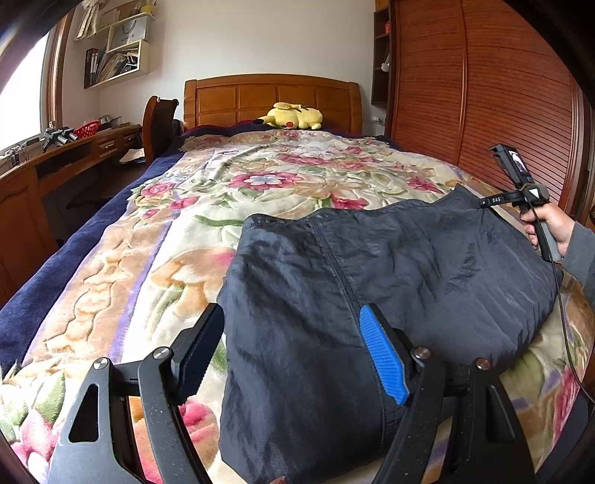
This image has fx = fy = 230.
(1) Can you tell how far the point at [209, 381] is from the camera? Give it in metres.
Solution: Estimated at 0.160 m.
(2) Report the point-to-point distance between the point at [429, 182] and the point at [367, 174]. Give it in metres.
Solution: Close to 0.243 m.
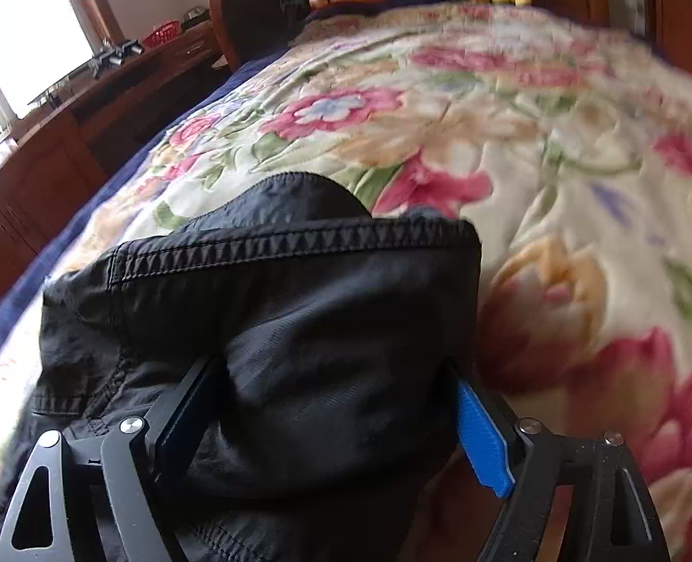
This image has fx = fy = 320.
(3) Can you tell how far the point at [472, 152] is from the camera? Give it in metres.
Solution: Estimated at 0.284 m.
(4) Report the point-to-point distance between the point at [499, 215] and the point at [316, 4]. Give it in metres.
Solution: Close to 1.600 m.
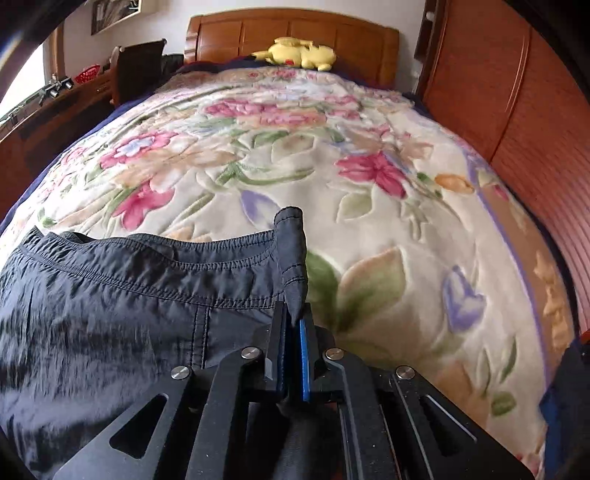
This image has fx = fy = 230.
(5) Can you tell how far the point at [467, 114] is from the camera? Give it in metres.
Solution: Estimated at 0.612 m.
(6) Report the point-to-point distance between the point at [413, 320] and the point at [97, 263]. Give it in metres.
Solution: Close to 0.327 m.
